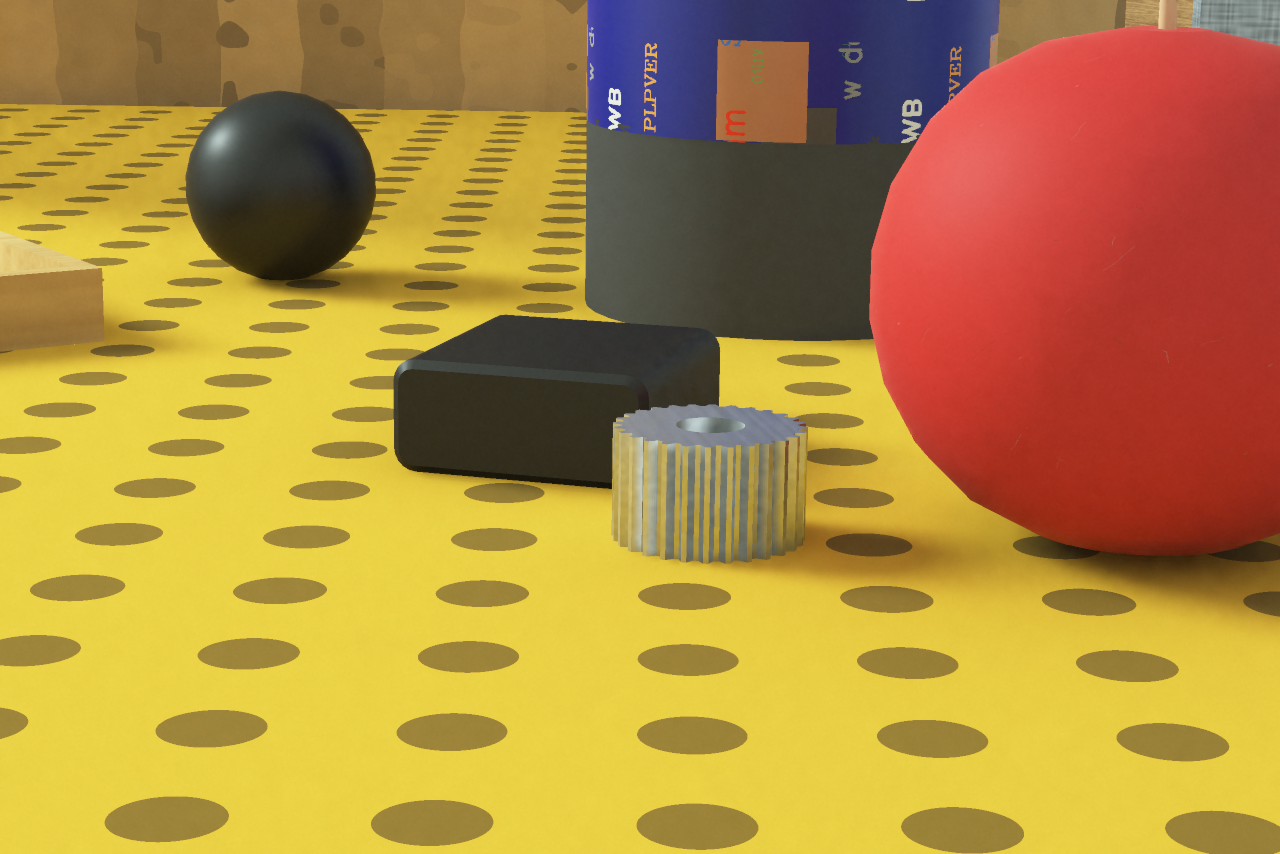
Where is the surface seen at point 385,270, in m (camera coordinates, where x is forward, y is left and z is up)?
(0.586, 0.060, 0.037)

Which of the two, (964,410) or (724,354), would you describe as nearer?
(964,410)

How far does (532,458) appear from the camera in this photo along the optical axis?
388 mm

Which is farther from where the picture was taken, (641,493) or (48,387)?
(48,387)

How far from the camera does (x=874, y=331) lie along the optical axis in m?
0.35

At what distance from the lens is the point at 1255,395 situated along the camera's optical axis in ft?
1.04

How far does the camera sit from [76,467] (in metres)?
0.40

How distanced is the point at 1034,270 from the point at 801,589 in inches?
2.09

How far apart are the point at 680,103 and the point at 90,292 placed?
0.405 ft

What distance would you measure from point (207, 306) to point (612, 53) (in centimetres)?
10.3

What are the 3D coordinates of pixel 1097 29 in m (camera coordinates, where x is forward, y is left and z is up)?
(0.947, -0.174, 0.151)

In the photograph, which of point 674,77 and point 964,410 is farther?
point 674,77

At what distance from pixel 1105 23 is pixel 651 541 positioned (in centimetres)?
64.5

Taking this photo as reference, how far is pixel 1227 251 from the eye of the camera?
31.4 centimetres

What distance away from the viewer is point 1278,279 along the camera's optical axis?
315 millimetres

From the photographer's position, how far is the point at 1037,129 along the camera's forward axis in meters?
0.33

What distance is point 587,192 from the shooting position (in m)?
0.54

